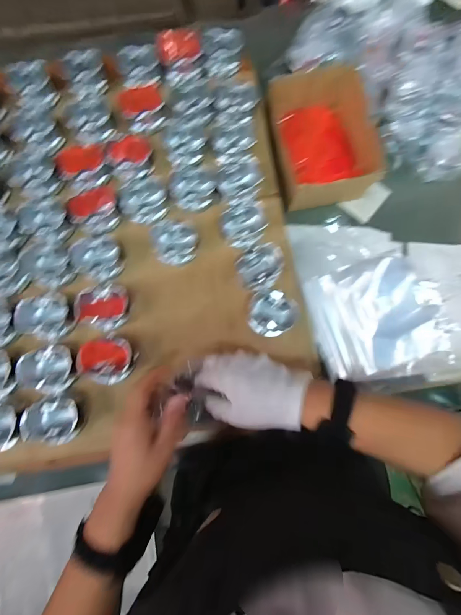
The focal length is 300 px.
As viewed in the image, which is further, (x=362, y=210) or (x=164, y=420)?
(x=362, y=210)

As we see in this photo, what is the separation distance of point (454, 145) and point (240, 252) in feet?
1.42

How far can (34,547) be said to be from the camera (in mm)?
1124

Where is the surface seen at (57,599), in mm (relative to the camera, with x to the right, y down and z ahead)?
(-174, 294, 306)

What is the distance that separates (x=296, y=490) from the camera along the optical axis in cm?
43.4

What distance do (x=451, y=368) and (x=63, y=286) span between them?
65.2 centimetres

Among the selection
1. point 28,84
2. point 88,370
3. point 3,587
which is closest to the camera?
point 88,370

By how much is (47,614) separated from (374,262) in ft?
2.11

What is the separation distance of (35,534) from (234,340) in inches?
49.60

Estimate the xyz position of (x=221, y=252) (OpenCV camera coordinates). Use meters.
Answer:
(-0.014, -0.088, 0.489)

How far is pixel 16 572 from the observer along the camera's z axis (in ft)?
3.59

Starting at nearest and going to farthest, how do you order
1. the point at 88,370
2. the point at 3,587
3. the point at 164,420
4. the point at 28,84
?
1. the point at 164,420
2. the point at 88,370
3. the point at 28,84
4. the point at 3,587

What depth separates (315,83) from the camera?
547mm

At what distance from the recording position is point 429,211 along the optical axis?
2.096 ft

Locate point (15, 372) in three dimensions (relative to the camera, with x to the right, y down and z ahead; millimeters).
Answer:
(-300, 90, 423)

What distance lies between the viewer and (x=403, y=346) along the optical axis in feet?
1.73

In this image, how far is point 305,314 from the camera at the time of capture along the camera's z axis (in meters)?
0.53

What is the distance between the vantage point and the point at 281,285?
52.7 cm

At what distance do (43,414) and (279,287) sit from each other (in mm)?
408

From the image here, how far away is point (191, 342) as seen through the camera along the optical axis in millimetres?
473

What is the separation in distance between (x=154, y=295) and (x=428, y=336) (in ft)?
1.55

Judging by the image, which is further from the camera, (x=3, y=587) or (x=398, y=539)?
(x=3, y=587)

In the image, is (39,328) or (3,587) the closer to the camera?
(39,328)
